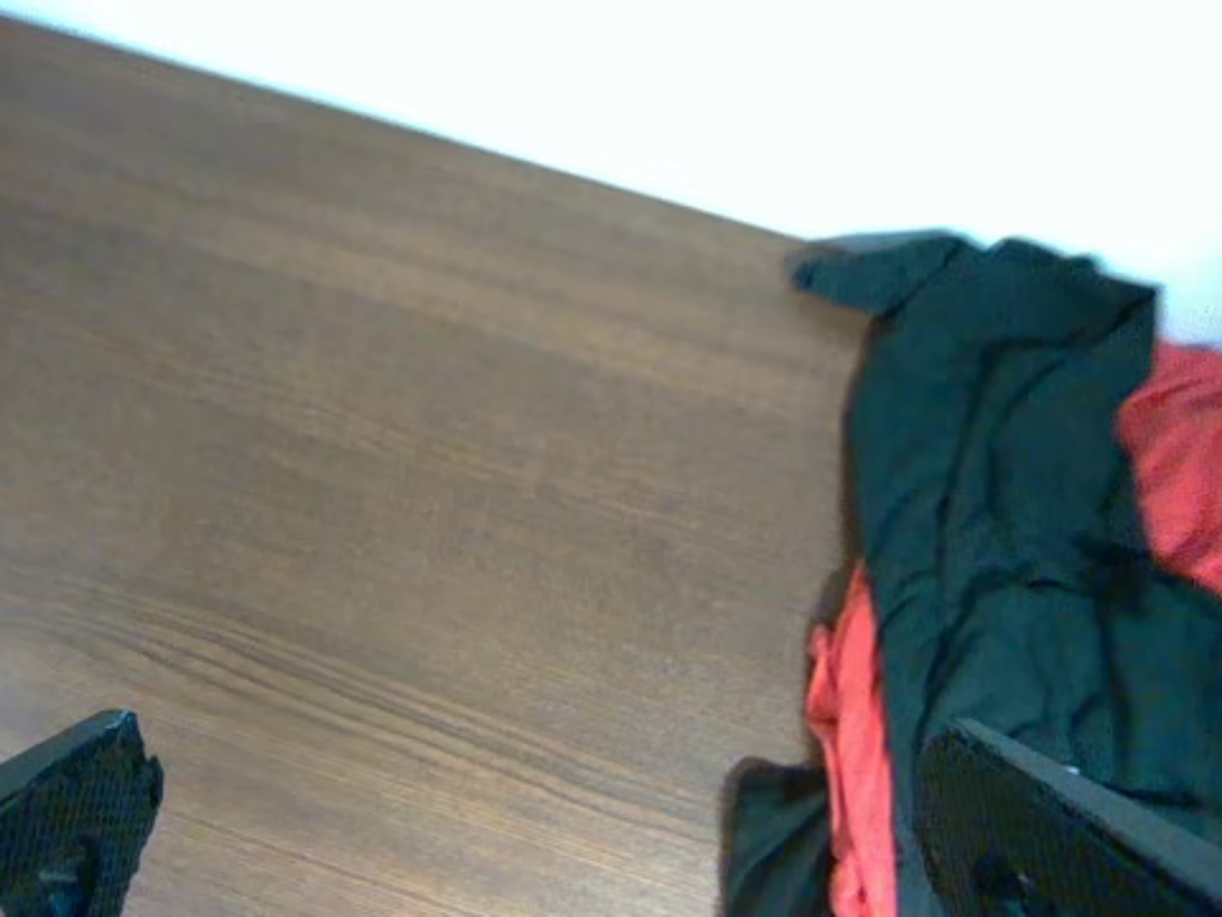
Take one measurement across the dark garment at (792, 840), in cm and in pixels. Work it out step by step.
Physical span ≈ 5.4 cm
Endpoints: (729, 840), (828, 840)
Span in pixels = 828 − 729 = 99 px
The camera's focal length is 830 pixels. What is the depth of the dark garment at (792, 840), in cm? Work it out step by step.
Distance from the camera = focal length × physical span / span in pixels = 830 × 5.4 / 99 = 45.3 cm
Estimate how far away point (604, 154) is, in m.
0.593
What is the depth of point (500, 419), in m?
0.546
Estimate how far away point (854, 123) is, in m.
0.507
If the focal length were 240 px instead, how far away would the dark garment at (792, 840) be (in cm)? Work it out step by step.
Distance from the camera = focal length × physical span / span in pixels = 240 × 5.4 / 99 = 13.1 cm
